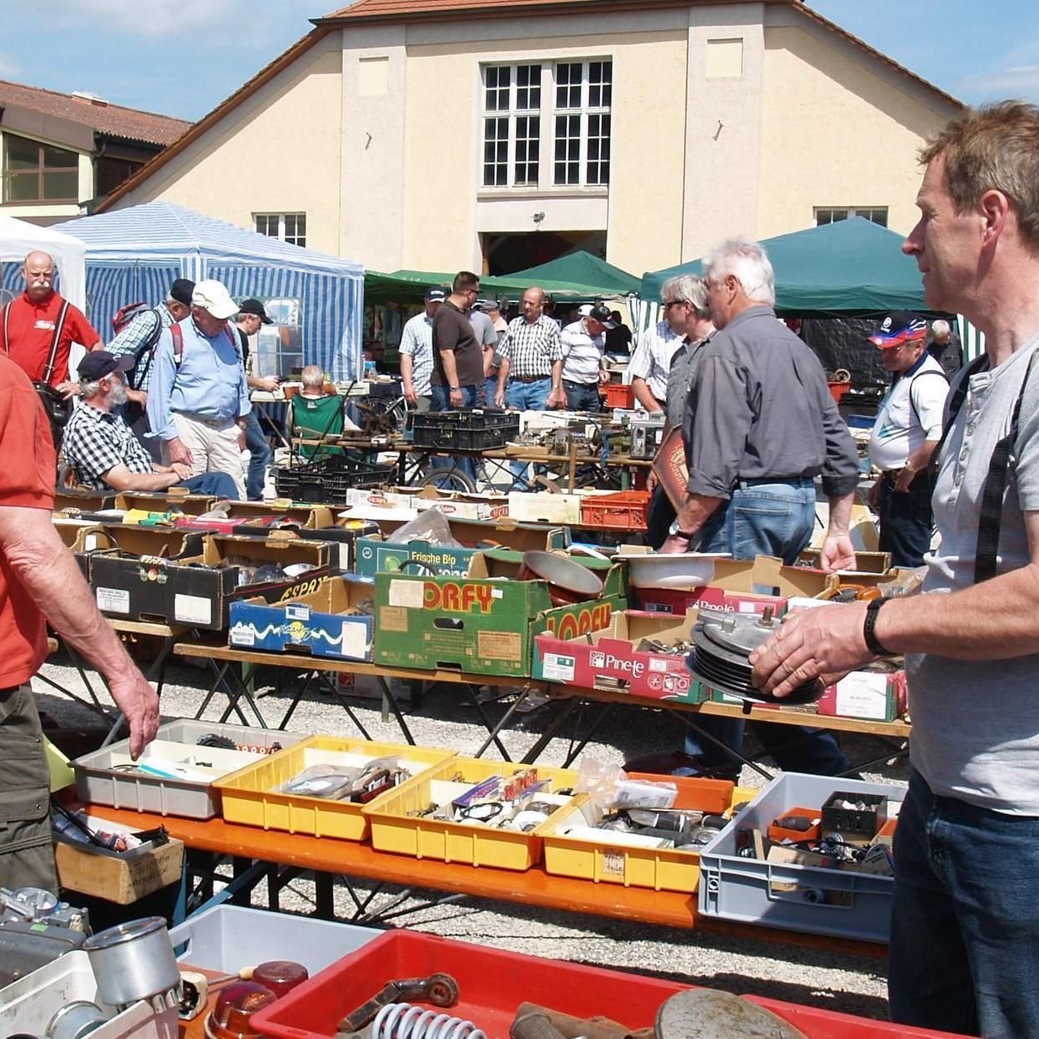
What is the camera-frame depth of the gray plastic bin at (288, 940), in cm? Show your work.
Opposite edges: (171, 937), (381, 932)
True size across the line of sight ≈ 38.6 cm
Size in the image = √((381 - 171)² + (937 - 932)²) = 210 px
Focal length ≈ 1360 px
Depth = focal length · true size / size in the image = 1360 · 38.6 / 210 = 250.0 cm
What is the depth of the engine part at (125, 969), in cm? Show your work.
Opposite edges: (92, 972), (173, 950)
True size across the line of sight ≈ 12.2 cm
Size in the image = √((173 - 92)² + (972 - 950)²) = 84 px
Depth = focal length · true size / size in the image = 1360 · 12.2 / 84 = 197.5 cm
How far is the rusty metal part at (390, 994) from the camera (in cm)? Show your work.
Opposite edges: (339, 1021), (459, 988)
True size across the line of sight ≈ 19.6 cm
Size in the image = √((459 - 339)² + (1021 - 988)²) = 124 px
Depth = focal length · true size / size in the image = 1360 · 19.6 / 124 = 215.0 cm
